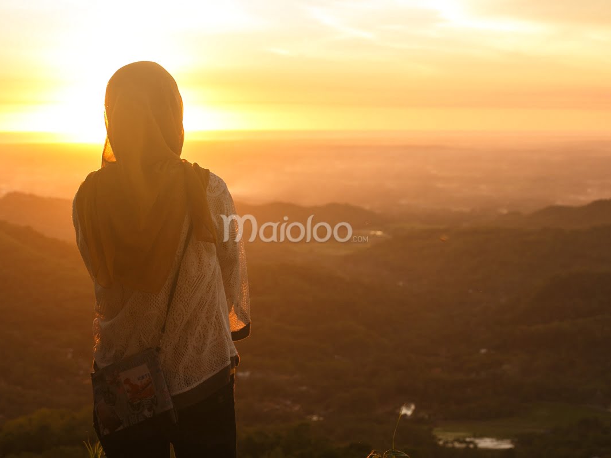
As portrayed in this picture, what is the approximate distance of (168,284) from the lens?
2.21m

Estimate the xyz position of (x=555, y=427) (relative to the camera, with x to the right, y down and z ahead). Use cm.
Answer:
(1734, 1379, 4179)

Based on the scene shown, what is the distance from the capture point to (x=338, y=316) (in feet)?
221

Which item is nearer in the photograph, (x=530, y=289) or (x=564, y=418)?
(x=564, y=418)

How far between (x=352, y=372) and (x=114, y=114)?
2007 inches

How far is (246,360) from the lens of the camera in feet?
169

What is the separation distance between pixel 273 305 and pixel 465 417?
2675 centimetres

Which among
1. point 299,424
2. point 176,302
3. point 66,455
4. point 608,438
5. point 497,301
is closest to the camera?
point 176,302

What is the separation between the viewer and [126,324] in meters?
2.26

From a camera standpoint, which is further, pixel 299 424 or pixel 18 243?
pixel 18 243

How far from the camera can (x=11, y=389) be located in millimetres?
36367

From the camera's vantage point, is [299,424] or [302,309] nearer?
[299,424]

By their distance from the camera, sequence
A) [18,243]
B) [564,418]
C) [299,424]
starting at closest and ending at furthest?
[299,424] → [564,418] → [18,243]

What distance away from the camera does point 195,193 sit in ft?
6.99

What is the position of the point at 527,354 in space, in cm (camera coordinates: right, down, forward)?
(2202, 1244, 5973)

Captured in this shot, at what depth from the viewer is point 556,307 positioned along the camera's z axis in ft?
237

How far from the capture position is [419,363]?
54685 mm

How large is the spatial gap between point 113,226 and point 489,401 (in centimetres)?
4929

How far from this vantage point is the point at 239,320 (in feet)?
8.58

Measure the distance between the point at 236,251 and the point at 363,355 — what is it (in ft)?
186

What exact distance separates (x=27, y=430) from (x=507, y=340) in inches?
2118

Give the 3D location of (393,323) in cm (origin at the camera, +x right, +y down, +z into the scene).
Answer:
(1009, 1086, 6853)

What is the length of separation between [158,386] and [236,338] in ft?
1.60
